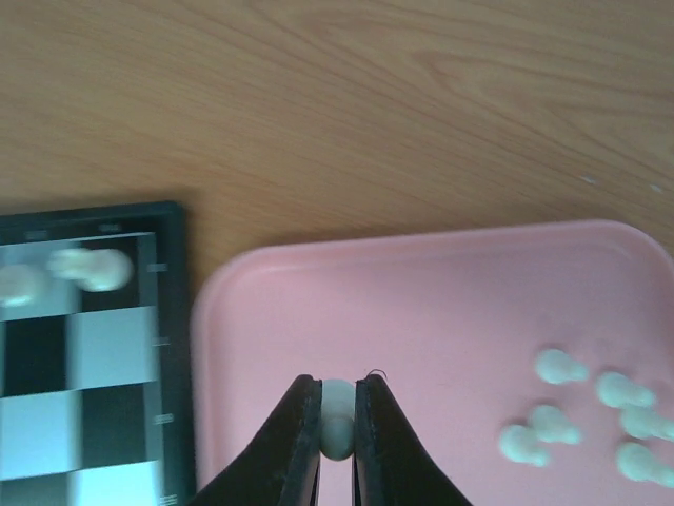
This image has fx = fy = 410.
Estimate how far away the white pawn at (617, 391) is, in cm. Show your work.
Physical size ≈ 2.4 cm
Edge pixels: (597, 381), (647, 406)
Size in the image = sqrt((647 - 597)^2 + (406 - 381)^2) = 56 px
Depth = focal length * physical size / size in the image = 410 * 2.4 / 56 = 17.6 cm
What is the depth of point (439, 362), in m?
0.190
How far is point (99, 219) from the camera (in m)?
0.182
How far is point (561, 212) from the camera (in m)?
0.207
